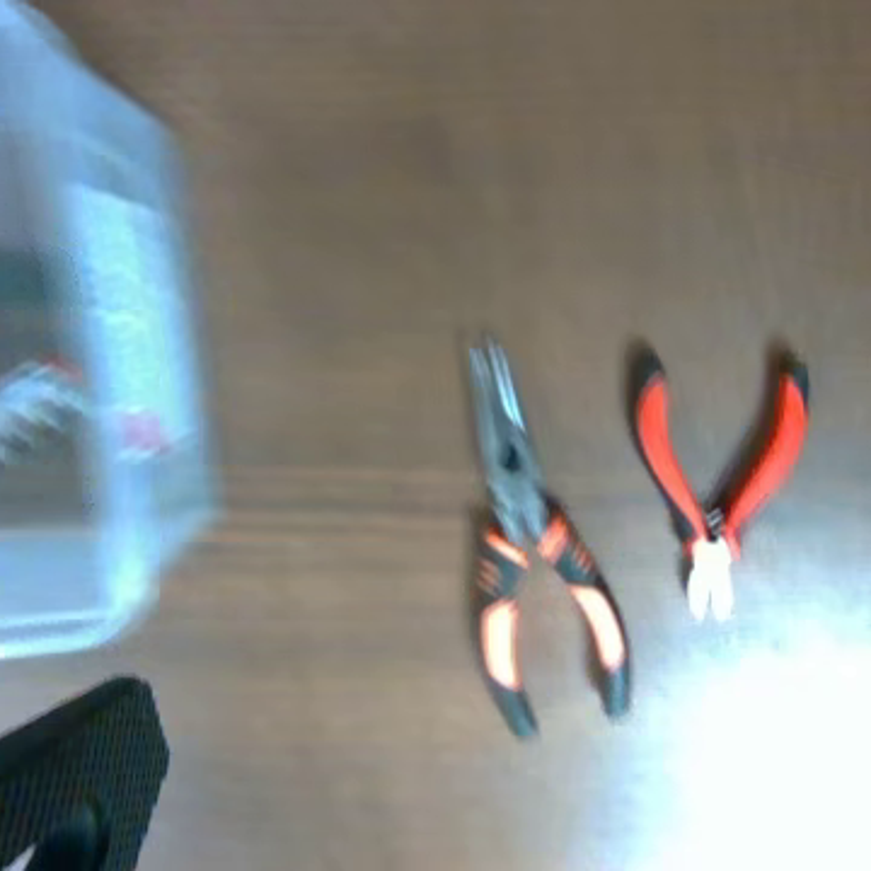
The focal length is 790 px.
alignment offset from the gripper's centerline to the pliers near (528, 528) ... 0.006 m left; 0.102 m down.
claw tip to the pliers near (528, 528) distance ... 0.235 m.
